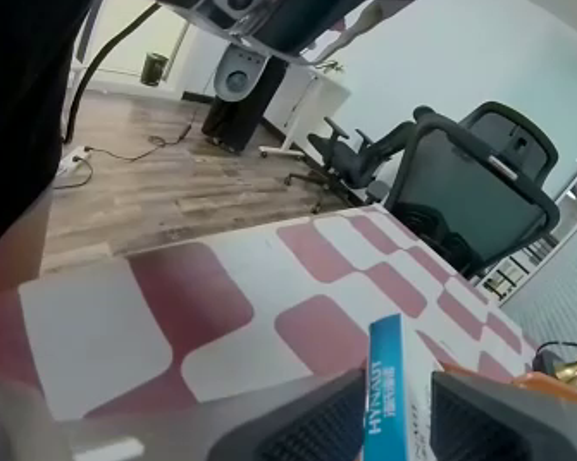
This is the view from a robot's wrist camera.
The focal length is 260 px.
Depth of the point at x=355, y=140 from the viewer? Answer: Its depth is about 245 centimeters.
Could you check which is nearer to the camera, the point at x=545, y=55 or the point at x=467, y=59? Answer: The point at x=545, y=55.
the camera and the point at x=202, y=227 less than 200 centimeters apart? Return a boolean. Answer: True
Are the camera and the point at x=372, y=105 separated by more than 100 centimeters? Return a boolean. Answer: True
